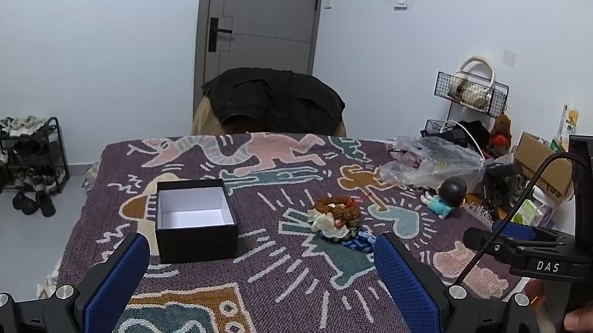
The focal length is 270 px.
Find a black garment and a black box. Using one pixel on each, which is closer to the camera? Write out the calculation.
Black garment: pixel (292, 103), depth: about 89.1 cm
Black box: pixel (195, 217), depth: about 41.2 cm
Compare the depths: 41.2 < 89.1
Closer: black box
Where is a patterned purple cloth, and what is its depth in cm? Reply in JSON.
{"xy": [295, 329], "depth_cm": 25.0}
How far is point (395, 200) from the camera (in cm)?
51.5
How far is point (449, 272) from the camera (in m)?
0.318
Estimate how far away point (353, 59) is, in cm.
150.9
